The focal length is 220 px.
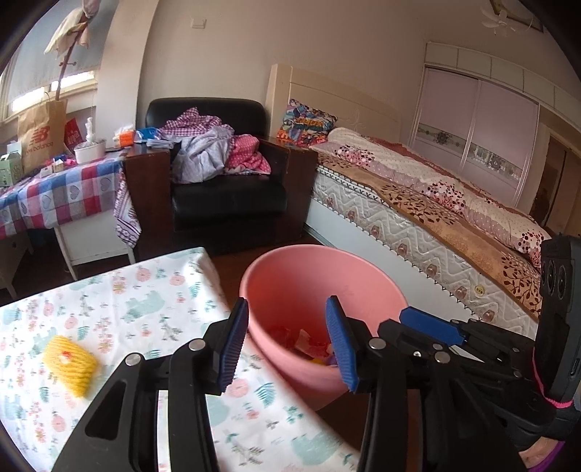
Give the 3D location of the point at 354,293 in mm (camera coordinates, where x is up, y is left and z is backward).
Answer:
(-80, -114, -371)

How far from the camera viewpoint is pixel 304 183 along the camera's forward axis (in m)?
1.153

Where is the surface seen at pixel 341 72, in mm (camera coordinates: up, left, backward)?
(1598, -484, -1548)

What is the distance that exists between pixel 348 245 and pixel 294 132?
890 millimetres

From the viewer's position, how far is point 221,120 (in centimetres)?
117.4

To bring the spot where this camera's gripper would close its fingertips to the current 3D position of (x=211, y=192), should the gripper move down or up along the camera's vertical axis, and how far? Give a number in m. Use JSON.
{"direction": "up", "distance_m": 0.271}

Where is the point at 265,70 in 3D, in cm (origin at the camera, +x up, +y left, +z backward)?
(131.3, 17.2, -127.5)

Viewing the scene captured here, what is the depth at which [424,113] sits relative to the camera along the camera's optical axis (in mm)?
2286

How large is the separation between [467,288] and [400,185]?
1.948 ft

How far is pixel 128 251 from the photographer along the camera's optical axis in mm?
854

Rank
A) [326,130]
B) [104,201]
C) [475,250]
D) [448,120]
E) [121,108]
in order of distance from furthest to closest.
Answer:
[448,120] → [326,130] → [121,108] → [104,201] → [475,250]

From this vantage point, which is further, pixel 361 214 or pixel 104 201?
pixel 361 214

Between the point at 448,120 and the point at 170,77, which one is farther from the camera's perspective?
the point at 448,120

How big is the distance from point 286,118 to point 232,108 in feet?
1.311

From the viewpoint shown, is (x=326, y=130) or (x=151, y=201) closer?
(x=151, y=201)

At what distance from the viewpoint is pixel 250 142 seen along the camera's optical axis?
1.103 meters

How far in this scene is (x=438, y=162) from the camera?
7.704ft

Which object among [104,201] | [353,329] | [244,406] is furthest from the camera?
[104,201]

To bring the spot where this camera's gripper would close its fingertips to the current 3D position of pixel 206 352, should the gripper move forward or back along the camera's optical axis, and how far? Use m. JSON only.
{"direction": "back", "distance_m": 0.054}

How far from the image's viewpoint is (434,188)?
0.902m

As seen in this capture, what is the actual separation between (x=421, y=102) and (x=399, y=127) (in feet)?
2.427

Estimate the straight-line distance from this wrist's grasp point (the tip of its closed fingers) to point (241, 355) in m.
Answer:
0.129

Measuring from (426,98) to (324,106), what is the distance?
1.981m

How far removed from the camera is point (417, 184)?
37.85 inches

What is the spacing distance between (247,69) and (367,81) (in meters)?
1.281

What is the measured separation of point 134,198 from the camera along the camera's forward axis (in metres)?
0.702

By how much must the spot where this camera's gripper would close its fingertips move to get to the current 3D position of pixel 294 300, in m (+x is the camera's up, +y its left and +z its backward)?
(-0.061, -0.010, -0.260)
